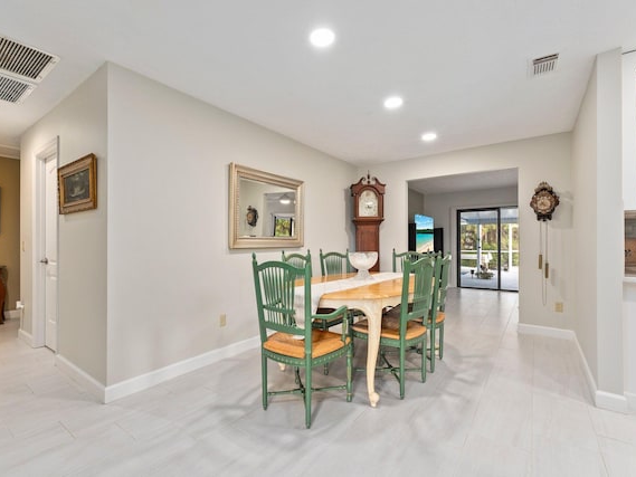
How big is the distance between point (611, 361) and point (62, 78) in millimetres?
4497

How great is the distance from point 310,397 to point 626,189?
8.27ft

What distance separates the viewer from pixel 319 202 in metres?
4.48

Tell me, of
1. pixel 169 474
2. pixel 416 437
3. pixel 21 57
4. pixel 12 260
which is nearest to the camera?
pixel 169 474

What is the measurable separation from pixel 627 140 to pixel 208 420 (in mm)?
3317

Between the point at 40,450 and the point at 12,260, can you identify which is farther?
the point at 12,260

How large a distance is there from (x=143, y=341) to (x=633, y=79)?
156 inches

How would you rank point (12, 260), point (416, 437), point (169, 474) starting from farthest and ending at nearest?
point (12, 260) → point (416, 437) → point (169, 474)

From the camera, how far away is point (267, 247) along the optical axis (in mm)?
3571

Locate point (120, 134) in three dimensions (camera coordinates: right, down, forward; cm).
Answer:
(-146, -77, 227)

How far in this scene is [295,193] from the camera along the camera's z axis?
4.01m

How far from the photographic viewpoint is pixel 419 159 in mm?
4796

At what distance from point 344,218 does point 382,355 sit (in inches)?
103

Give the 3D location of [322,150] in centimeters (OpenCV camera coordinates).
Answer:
(6, -126, 446)

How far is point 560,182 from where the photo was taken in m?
3.78

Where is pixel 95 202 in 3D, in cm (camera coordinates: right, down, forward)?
(-166, -27, 229)

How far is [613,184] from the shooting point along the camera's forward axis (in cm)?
211

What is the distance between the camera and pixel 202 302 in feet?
9.36

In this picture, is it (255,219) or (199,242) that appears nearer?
(199,242)

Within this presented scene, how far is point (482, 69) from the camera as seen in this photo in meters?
2.40

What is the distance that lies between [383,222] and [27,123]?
15.2 ft

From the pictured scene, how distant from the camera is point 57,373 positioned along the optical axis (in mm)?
2659
